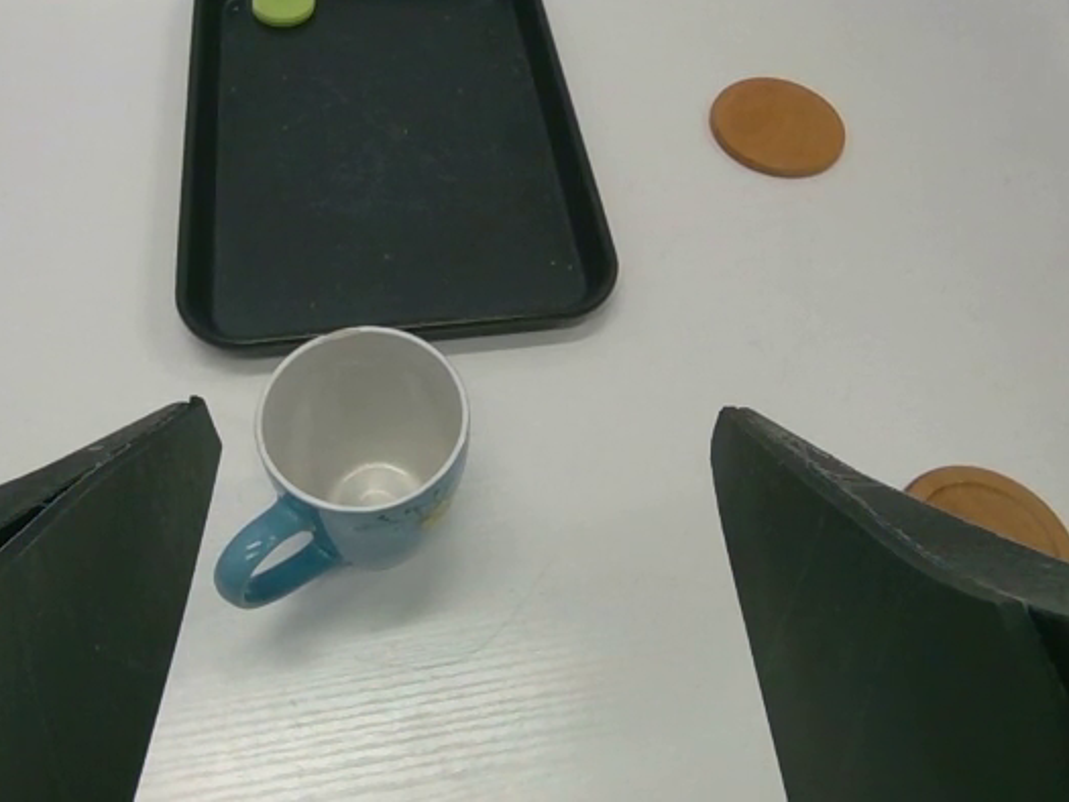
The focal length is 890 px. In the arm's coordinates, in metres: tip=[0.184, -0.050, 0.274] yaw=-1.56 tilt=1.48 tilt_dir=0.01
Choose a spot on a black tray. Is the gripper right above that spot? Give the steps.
Black tray: at (396, 210)
Going straight down, the gripper lands at: (455, 722)
Gap right in the image ≈ -0.046 m
Gap up in the image ≈ 0.286 m
Image right, in the arm's axes = (cos(yaw), sin(yaw)) = (cos(-1.56), sin(-1.56)) = (0.011, -1.000)
Image up, in the arm's axes = (-sin(yaw), cos(yaw)) = (1.000, 0.011)
Move = gap right × image right + gap up × image up = -0.046 × (0.011, -1.000) + 0.286 × (1.000, 0.011) = (0.285, 0.049) m
New position = tip + move = (0.184, -0.050) + (0.285, 0.049) = (0.469, -0.001) m
Length of the move = √(0.285² + 0.049²) = 0.289 m
Lined up (within 0.02 m)? 0.289 ≥ 0.02, so no
